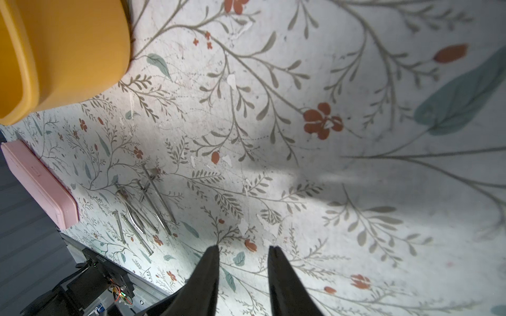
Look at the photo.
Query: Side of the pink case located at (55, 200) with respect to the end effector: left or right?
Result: Left.
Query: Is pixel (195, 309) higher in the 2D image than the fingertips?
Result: No.
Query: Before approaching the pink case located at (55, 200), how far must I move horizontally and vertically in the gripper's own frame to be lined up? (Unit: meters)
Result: Left: 0.363 m; down: 0.134 m.
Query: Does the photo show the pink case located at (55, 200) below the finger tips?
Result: No.
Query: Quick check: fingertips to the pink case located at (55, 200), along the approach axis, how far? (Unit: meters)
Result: 0.198 m.
